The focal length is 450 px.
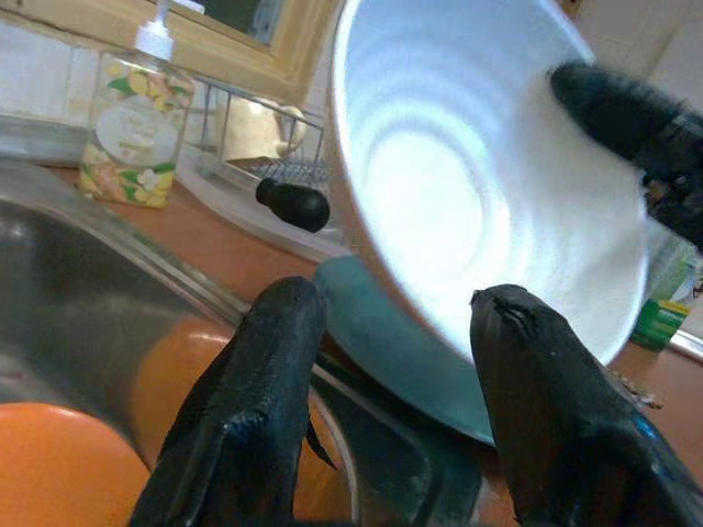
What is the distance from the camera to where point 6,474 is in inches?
10.71

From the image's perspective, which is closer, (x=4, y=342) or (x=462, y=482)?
(x=462, y=482)

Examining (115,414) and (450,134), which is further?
(115,414)

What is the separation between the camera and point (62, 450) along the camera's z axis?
302mm

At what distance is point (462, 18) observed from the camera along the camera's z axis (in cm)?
18.0

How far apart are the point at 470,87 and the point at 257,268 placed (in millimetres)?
250

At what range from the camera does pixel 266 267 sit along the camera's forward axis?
39.8 centimetres

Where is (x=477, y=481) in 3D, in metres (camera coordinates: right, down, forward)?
(0.066, 0.117, 0.239)

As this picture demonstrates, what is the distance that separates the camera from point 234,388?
6.4 cm

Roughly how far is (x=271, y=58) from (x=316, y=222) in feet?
1.338

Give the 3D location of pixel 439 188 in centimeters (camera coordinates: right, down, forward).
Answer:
(3.8, -3.4, 19.8)

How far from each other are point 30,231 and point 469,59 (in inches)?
12.97

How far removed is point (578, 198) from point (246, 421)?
21.1 cm

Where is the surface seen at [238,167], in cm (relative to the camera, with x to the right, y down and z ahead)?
(-14.2, -11.9, 54.1)

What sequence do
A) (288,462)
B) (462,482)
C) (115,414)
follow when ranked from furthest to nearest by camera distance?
(115,414) → (462,482) → (288,462)

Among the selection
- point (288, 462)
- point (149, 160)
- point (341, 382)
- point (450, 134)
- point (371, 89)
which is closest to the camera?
point (288, 462)

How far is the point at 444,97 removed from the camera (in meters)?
0.194

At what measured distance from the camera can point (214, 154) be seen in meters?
0.550

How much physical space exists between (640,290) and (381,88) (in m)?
0.147

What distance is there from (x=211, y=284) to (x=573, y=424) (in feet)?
0.980

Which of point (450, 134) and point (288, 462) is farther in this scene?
point (450, 134)

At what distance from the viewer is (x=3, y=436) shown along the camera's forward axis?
28.8cm

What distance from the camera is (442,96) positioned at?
19.4 cm
